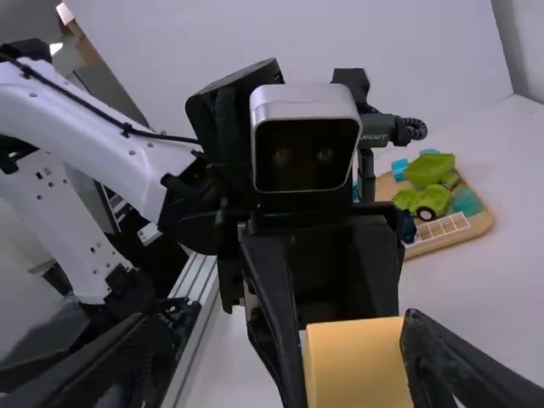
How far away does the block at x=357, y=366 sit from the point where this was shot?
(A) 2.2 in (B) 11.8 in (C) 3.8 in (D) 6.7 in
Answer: C
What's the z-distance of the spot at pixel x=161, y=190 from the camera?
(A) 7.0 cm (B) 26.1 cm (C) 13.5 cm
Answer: B
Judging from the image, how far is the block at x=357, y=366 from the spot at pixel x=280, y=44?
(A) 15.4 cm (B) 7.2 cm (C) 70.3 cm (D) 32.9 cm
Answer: C
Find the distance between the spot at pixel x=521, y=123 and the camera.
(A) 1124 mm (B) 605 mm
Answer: B
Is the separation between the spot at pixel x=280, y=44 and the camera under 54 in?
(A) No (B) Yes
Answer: B
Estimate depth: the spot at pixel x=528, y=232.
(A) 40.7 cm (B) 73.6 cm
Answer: A
